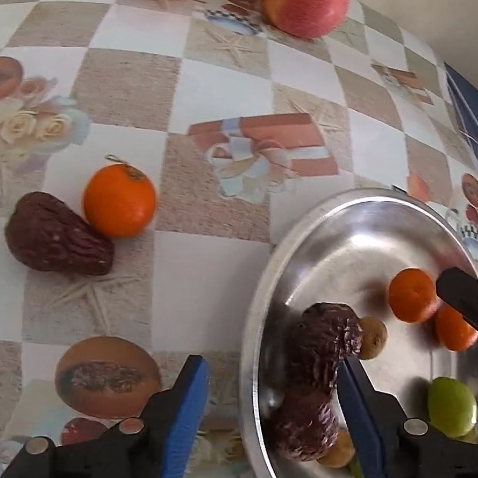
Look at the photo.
Operator: If the items were listed from top to bottom as they appear in the image, would the wrinkled dark brown fruit @ (44, 233) come after the dark purple wrinkled fruit @ (325, 335)?
(A) yes
(B) no
Robot: (B)
Operator: If the dark purple wrinkled fruit @ (325, 335) were in the middle of the frame, which direction, left or right, would the camera turn to put the wrinkled dark brown fruit @ (44, 233) there instead?
(A) left
(B) right
Robot: (A)
